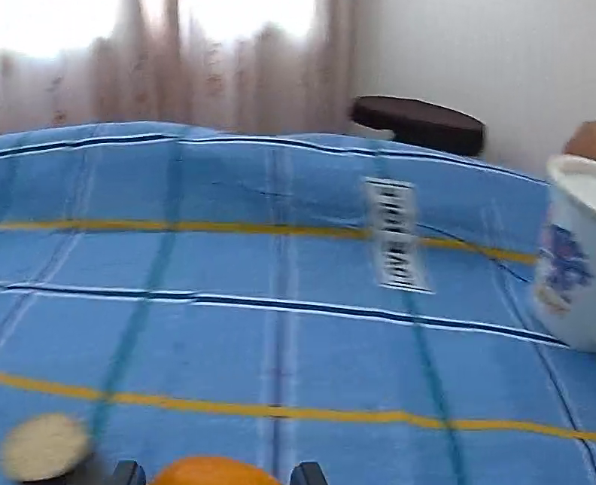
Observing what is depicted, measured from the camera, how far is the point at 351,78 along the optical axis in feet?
7.846

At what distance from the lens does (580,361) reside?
239mm

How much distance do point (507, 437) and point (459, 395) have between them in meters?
0.032

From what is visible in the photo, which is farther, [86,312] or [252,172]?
[252,172]

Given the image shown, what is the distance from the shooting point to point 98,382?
0.189m

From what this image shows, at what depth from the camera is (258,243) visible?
30.6 centimetres

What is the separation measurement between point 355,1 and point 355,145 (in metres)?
2.266

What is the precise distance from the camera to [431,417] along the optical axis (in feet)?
0.613

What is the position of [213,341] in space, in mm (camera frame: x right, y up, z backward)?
(-41, -48, -220)

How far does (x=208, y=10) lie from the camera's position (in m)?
1.495

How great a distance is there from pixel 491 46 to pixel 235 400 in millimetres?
2354

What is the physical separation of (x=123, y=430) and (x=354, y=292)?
0.155 m

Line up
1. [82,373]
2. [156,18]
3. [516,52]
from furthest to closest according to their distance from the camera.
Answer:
[516,52] > [156,18] > [82,373]

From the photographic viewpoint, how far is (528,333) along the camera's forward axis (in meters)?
0.258

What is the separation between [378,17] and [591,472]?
249.1cm

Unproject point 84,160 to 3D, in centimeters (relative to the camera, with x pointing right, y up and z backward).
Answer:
(-16.6, 7.3, -34.1)

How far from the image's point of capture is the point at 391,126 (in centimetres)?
191.0

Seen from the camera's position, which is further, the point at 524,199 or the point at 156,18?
the point at 156,18

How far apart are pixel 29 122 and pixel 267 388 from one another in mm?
1208

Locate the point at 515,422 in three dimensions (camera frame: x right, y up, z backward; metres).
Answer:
(0.106, -0.077, -0.189)

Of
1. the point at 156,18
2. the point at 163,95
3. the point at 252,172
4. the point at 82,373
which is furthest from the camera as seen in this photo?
the point at 163,95

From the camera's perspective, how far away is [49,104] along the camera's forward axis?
3.629 feet

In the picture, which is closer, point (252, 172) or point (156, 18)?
point (252, 172)
